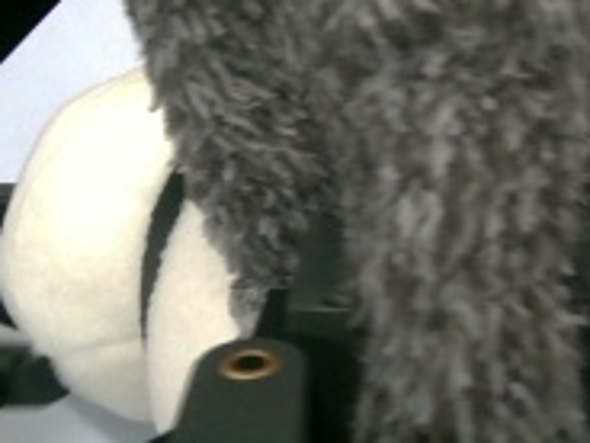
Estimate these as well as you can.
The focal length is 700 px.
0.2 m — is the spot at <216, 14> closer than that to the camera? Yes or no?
Yes.
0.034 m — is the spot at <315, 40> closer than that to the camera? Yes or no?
No.
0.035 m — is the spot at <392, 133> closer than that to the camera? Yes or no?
No.
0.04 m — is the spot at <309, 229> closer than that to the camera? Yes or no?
No.
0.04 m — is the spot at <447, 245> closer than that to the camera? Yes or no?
No.
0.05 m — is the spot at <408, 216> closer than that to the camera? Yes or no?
No.
